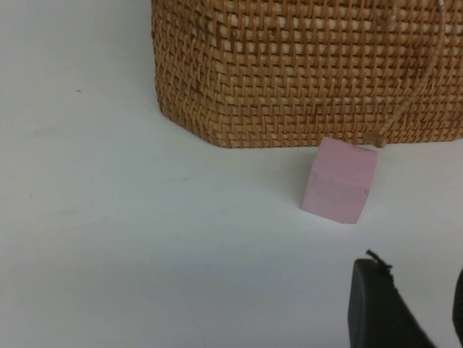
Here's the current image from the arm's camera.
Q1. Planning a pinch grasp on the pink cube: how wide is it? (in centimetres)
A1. Around 3.3 cm.

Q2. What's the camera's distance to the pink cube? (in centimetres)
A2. Around 25.2 cm.

